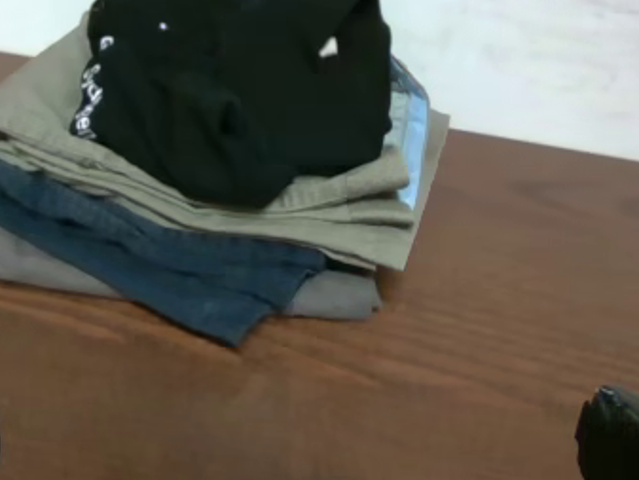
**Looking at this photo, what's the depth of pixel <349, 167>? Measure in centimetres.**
Depth: 36.7 centimetres.

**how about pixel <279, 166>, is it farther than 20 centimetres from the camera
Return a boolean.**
true

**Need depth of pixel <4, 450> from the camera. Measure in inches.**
10.1 inches or so.

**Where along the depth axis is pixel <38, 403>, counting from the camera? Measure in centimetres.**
27.9 centimetres, roughly.

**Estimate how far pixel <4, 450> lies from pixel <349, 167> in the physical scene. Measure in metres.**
About 0.228 metres.

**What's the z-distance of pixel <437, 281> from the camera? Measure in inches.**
The camera is 16.0 inches from pixel <437, 281>.

